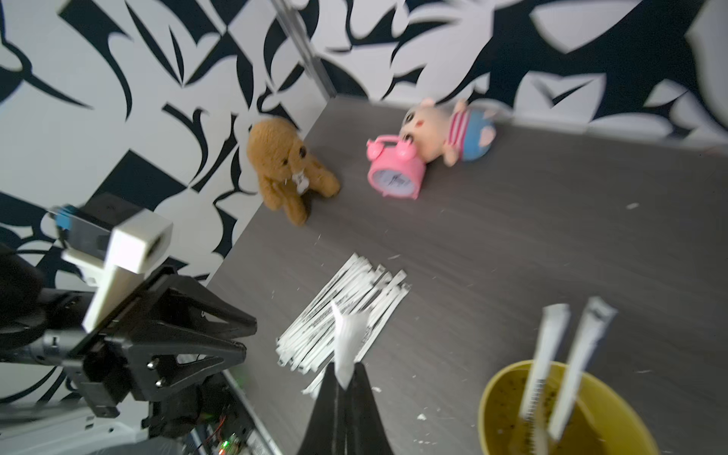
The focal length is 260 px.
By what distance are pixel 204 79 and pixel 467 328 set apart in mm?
709

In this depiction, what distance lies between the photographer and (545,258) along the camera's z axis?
15.47 inches

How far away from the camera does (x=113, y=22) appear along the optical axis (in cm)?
44.3

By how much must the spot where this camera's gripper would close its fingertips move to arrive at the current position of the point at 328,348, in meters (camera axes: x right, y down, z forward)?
(-0.042, 0.157, 0.381)

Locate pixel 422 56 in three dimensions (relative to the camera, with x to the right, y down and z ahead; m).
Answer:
(0.152, -0.340, 0.537)

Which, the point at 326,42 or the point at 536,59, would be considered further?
the point at 326,42

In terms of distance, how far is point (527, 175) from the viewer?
1.493 ft

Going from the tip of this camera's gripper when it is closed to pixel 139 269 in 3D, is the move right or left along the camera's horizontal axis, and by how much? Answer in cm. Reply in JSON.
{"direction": "left", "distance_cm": 14.2}

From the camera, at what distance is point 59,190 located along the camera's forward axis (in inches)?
18.46

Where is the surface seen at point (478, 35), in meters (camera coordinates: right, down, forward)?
(0.224, -0.314, 0.444)

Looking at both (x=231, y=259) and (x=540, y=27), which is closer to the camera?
(x=540, y=27)

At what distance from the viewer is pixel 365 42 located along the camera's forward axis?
0.595 meters

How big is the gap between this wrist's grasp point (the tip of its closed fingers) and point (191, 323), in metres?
0.213

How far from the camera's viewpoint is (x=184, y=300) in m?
0.233

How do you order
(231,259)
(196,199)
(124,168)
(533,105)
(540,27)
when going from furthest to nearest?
(231,259), (196,199), (124,168), (533,105), (540,27)

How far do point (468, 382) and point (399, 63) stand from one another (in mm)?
604

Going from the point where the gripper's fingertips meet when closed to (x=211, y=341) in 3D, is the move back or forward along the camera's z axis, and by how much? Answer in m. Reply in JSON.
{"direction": "forward", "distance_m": 0.112}

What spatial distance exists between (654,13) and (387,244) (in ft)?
1.481

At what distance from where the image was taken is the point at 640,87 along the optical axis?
368 mm

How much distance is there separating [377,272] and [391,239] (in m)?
0.067

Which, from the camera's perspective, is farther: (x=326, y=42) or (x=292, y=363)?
(x=326, y=42)

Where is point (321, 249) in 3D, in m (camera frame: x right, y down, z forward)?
(-0.066, 0.043, 0.580)

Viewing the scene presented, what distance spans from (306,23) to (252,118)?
26.4cm

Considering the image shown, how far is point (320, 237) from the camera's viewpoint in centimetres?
59.5

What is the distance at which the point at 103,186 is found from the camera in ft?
1.682

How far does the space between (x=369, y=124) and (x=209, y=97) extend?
15.36 inches

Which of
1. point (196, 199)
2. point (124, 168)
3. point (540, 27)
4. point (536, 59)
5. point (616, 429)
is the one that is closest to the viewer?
point (616, 429)
